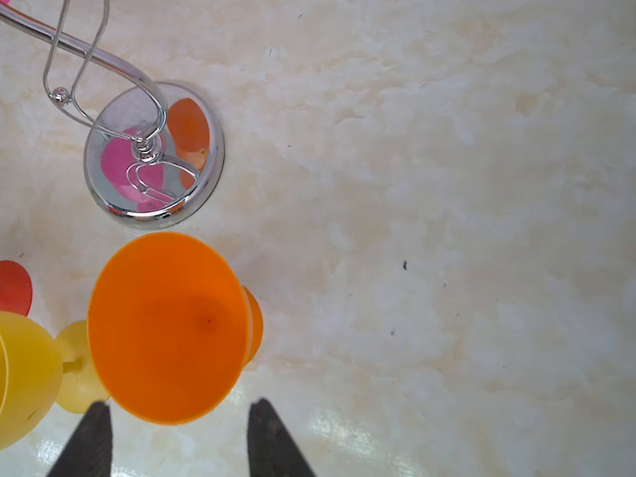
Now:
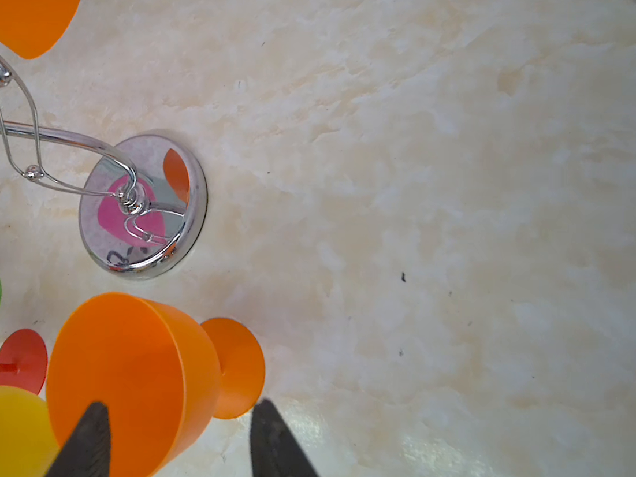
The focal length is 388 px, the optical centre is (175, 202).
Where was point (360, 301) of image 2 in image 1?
[361, 281]
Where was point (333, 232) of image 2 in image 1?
[345, 213]
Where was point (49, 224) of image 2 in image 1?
[46, 157]
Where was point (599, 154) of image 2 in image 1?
[590, 184]
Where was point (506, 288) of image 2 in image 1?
[493, 288]
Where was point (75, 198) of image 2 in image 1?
[82, 134]
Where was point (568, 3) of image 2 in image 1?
[589, 43]
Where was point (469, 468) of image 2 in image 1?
[437, 437]
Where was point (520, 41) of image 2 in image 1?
[541, 69]
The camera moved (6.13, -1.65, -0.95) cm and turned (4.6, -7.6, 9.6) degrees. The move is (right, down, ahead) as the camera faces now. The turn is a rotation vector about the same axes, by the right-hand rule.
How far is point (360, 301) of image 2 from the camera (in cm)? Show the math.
Same point in image 1: (361, 281)
Lens distortion: small, but non-square pixels can throw off triangulation
Estimated depth ≈ 30.3 cm
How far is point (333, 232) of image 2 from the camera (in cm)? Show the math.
Same point in image 1: (345, 213)
Lens distortion: small
With the camera's turn undone = (345, 213) rotated by (-4.6, 7.6, -9.6) degrees = (413, 211)
Shift in x = 413 - 333 = 80 px
Pixels from centre = 413 - 175 = 238 px
Depth = (focal length × move right - pixels from centre × move ahead) / shift = (388 × 6.13 - 238 × (-0.95)) / 80 = (2378.44 - (-226.1)) / 80 = 2604.54 / 80 = 32.6 cm
